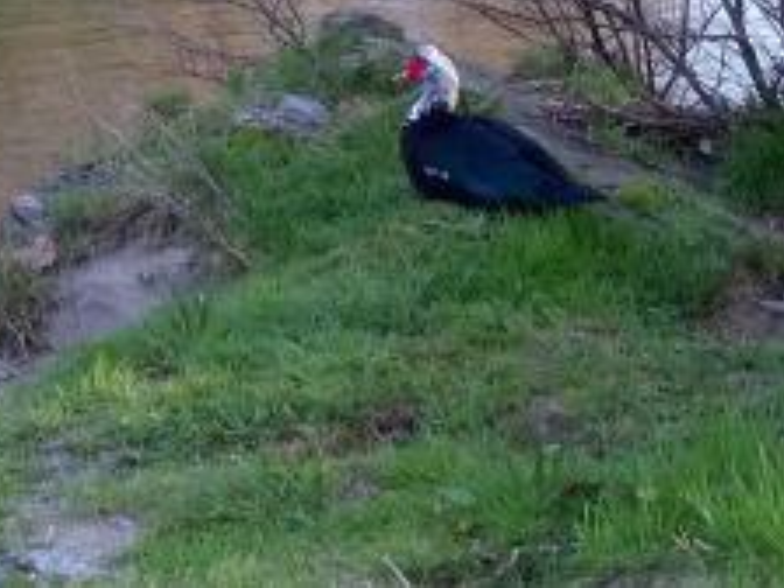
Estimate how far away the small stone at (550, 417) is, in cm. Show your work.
Edge pixels: (520, 424), (580, 424)
Physical size ≈ 17.4 cm
Size in the image = 580 − 520 = 60 px
Focal length ≈ 2520 px
Depth = focal length × physical size / size in the image = 2520 × 17.4 / 60 = 730.8 cm
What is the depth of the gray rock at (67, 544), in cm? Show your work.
Edge pixels: (11, 555), (135, 544)
Physical size ≈ 32.4 cm
Size in the image = √((135 − 11)² + (555 − 544)²) = 124 px
Depth = focal length × physical size / size in the image = 2520 × 32.4 / 124 = 658.5 cm
